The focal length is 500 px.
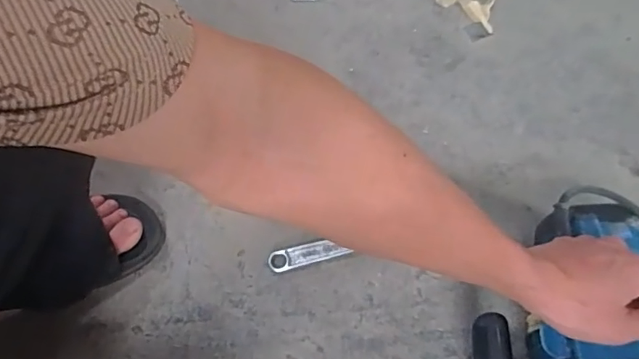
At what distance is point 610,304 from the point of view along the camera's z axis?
0.359 meters

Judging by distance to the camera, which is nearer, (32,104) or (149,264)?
(32,104)

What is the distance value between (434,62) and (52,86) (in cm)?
61.6

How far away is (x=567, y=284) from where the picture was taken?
361 millimetres

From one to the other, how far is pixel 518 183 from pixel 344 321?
0.278 metres

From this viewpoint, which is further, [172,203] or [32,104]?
[172,203]

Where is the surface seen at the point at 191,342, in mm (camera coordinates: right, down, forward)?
(-142, 180, 556)

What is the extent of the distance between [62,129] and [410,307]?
0.473 m

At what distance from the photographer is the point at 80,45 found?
0.526 feet

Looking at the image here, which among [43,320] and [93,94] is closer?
[93,94]

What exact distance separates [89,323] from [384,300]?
1.101 ft

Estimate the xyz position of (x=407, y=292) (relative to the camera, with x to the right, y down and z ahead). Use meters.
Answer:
(0.098, 0.128, 0.578)

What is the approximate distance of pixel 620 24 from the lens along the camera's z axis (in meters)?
0.728

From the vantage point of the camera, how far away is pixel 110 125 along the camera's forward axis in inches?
6.97

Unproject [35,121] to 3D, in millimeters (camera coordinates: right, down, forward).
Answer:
(-94, -19, 163)

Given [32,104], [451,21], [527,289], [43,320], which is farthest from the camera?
[451,21]

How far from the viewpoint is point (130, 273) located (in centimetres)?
57.2

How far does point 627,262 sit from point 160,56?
13.80 inches

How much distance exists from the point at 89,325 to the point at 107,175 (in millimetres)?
179

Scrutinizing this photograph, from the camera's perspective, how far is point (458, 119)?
2.193 ft

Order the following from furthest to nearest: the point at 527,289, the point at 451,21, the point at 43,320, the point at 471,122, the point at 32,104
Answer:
the point at 451,21, the point at 471,122, the point at 43,320, the point at 527,289, the point at 32,104

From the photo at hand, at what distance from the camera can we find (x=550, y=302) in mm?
357

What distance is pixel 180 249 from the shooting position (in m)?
0.594
